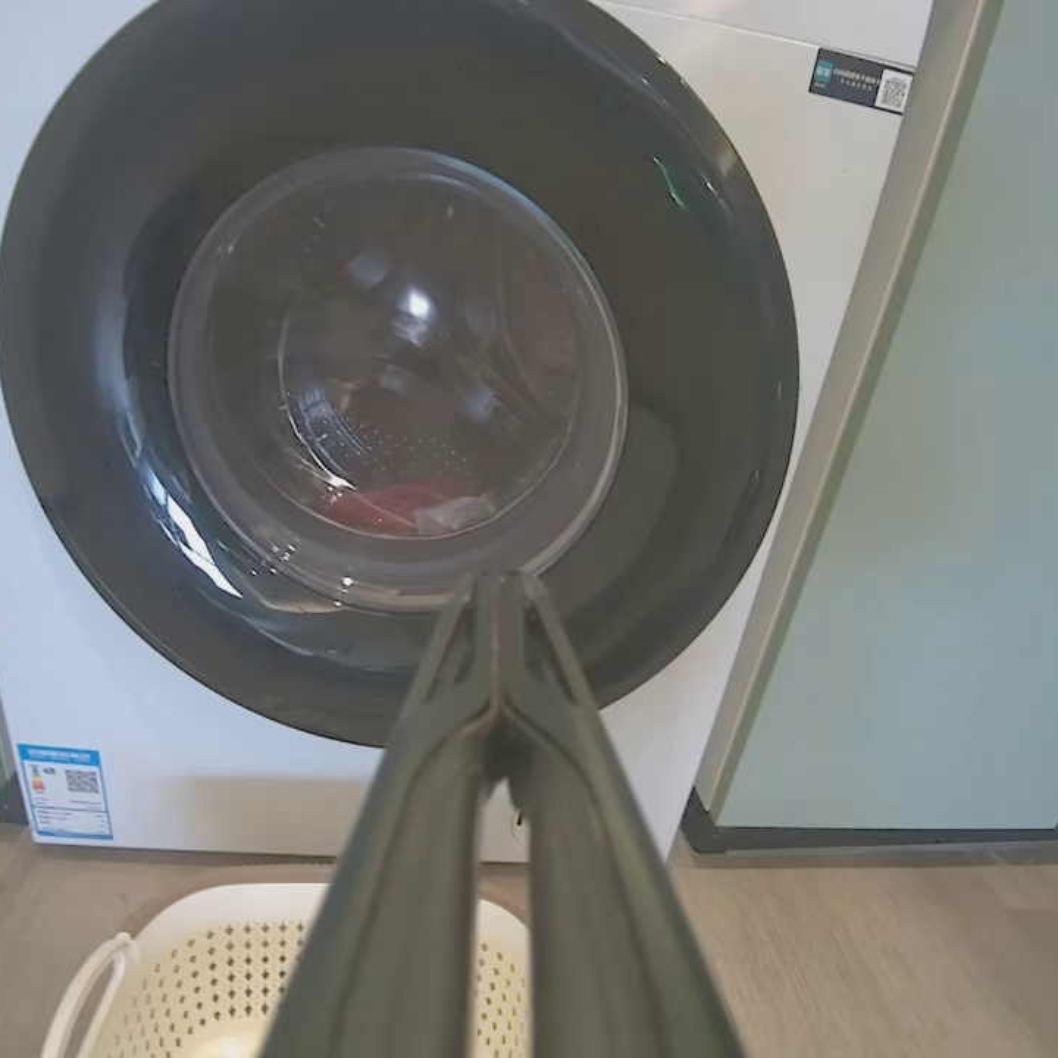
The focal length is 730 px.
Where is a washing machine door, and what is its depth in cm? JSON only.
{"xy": [391, 381], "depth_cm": 52.5}
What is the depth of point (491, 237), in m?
0.477
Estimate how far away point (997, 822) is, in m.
0.783
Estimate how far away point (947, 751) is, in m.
0.722
